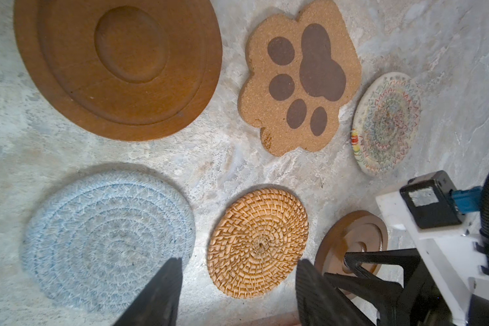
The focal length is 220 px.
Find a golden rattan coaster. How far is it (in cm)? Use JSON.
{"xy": [258, 242], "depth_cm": 20.9}
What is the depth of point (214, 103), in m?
0.17
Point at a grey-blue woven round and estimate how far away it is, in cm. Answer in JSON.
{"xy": [108, 229], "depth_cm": 15.2}
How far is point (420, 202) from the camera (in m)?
0.17
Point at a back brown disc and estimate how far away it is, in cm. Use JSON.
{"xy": [117, 29], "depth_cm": 12.9}
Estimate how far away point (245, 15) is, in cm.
16.3
